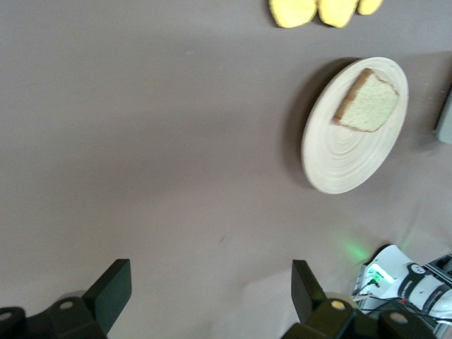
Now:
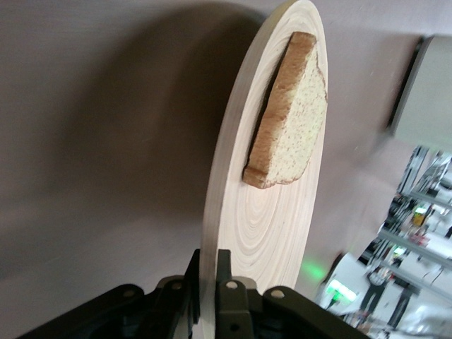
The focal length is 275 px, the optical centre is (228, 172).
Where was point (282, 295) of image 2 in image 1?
on the gripper
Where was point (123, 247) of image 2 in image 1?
[209, 153]
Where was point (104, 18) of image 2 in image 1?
[212, 62]
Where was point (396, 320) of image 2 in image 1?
[429, 306]
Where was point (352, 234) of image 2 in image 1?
[400, 228]
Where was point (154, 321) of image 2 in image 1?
on the gripper
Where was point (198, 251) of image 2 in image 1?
on the gripper
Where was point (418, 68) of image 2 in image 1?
out of view
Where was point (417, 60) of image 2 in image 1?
out of view
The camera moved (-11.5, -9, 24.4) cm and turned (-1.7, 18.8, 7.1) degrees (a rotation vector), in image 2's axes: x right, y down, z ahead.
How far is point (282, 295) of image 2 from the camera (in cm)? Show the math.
Match in image 1: it moves with the camera, so can't triangulate
Estimated depth ≈ 10.9 cm
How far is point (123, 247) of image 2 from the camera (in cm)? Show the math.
Match in image 1: (209, 153)
Lens distortion: small
Corrected for the turn = (209, 153) rotated by (1.7, -18.8, -7.1) degrees = (110, 151)
Parallax in y = 151 - 247 = -96 px
Pixels from centre = 151 - 172 = -21 px
Depth = (focal length × move down - pixels from centre × move ahead) / parallax = (275 × (-9) - (-21) × 24.4) / (-96) = (-2475 - (-512.4)) / (-96) = -1962.6 / (-96) = 20.4 cm
